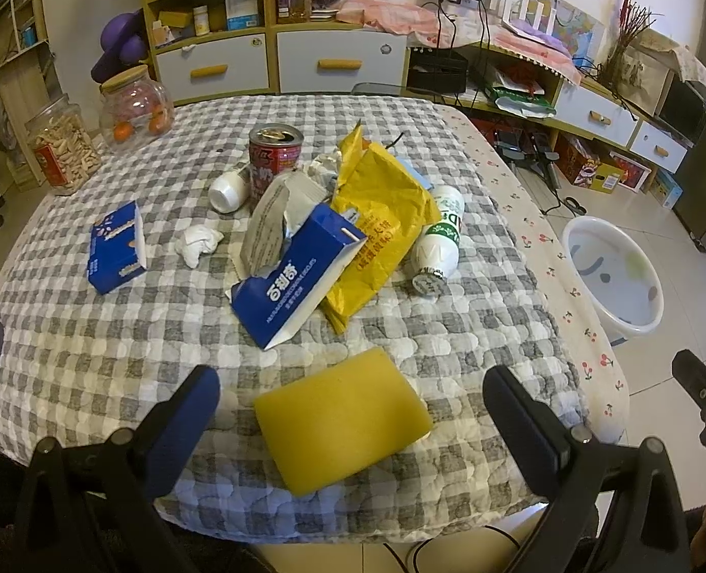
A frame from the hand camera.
In camera coordinates, the yellow sponge located at [343, 419] has a depth of 15 cm.
The white bottle located at [440, 240] lies at roughly 23 cm from the camera.
From the viewpoint of this photo, the yellow bag located at [384, 225] is 21 cm away.
The small white cup located at [228, 192] and the red can located at [275, 149] differ in depth, and the closer of them is the red can.
The segment joining the spot at [591, 162] and the yellow bag located at [384, 225] has a length of 116 cm.
In the real scene, the crumpled tissue located at [199, 242] and the checked tablecloth located at [108, 358] are separated by 13 cm, point to point.
Along the camera's viewing axis, the torn blue box located at [297, 286] is 20 cm out.
The camera is separated from the crumpled tissue located at [199, 242] by 24 cm.
